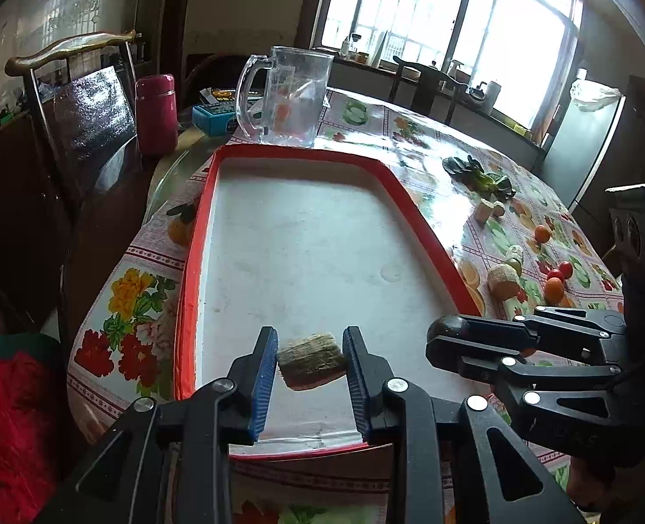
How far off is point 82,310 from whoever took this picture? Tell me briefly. The camera sees point 82,310 at a depth of 164 millimetres.
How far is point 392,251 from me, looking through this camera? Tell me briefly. In camera coordinates, point 392,251 has a depth of 254 millimetres.
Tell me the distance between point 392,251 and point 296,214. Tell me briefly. Point 296,214 lies at a distance from point 392,251 of about 100 millimetres.
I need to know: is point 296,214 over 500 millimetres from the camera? no
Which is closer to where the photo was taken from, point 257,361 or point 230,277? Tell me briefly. Of point 257,361 and point 230,277, the lower depth value goes to point 257,361.
